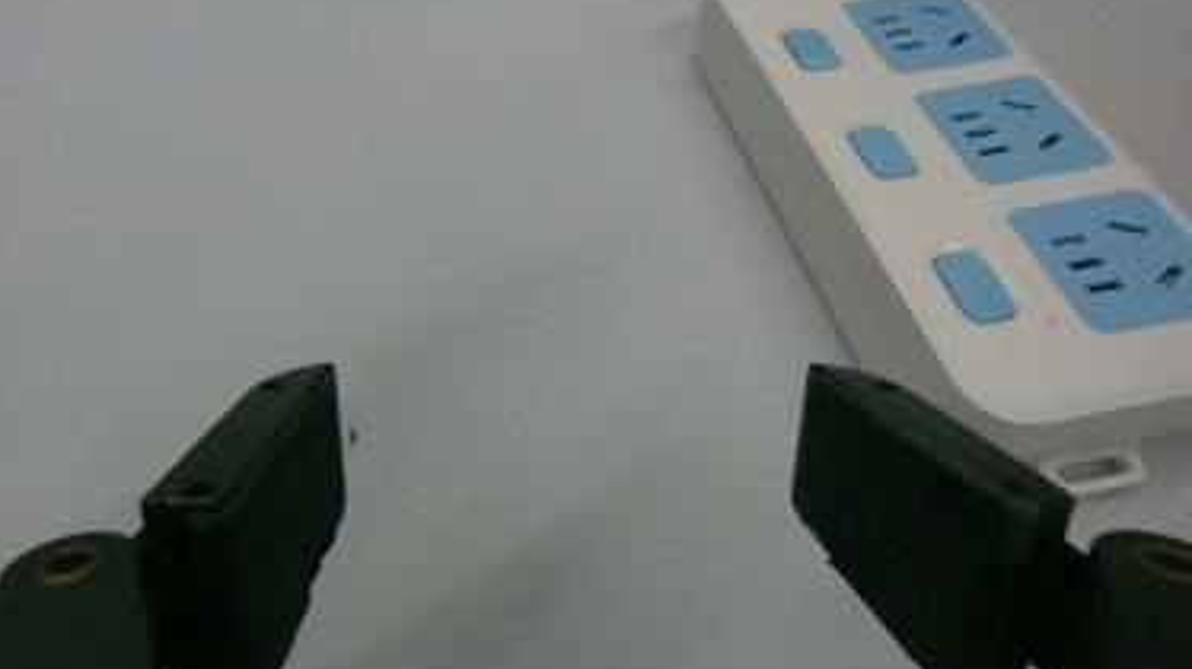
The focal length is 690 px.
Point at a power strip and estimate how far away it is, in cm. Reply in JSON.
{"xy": [992, 240], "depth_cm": 15.3}
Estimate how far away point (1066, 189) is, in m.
0.16
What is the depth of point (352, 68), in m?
0.24
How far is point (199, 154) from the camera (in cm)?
21.8
